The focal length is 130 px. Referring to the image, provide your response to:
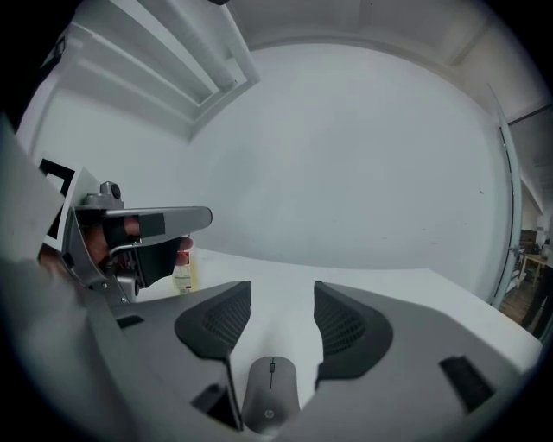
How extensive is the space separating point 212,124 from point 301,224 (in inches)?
35.77

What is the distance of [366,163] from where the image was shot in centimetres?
54.6

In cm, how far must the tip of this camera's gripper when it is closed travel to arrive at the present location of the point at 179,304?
7.1

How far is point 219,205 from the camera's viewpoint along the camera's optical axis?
29.19 inches

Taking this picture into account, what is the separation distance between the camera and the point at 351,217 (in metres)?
0.579

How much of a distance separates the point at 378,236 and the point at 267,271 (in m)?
0.554

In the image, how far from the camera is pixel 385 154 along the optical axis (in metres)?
0.516

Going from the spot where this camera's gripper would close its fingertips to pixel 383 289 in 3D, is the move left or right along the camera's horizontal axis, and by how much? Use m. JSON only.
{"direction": "right", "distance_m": 0.357}

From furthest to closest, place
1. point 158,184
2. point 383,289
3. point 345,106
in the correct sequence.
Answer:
point 158,184, point 345,106, point 383,289

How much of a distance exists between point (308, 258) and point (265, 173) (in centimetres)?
49.6

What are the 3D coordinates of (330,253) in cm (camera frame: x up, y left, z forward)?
(-16.7, -25.9, 61.0)

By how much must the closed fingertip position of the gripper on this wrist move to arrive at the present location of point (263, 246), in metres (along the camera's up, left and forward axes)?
(-0.091, 0.073, 0.583)

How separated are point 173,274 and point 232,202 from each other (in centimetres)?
53.6

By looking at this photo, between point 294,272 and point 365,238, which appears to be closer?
point 294,272

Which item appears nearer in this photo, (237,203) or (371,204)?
(371,204)

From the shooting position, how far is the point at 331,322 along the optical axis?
0.253 feet

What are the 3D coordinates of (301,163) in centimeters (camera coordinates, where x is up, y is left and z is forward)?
(28.2, -12.0, 62.1)

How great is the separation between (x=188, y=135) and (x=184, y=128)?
2.73 inches

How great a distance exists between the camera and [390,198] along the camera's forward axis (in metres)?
0.525

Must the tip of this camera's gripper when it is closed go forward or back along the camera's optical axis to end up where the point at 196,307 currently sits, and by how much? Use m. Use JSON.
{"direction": "back", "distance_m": 0.054}

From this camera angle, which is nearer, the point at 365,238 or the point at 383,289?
the point at 383,289

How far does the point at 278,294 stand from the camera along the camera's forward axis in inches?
13.09

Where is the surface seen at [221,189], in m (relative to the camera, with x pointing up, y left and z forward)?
(0.181, 0.337, 0.734)

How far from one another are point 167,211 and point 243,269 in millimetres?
396

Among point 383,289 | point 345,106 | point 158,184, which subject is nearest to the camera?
point 383,289

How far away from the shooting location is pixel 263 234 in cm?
68.4

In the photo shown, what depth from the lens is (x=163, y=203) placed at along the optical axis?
27.60 inches
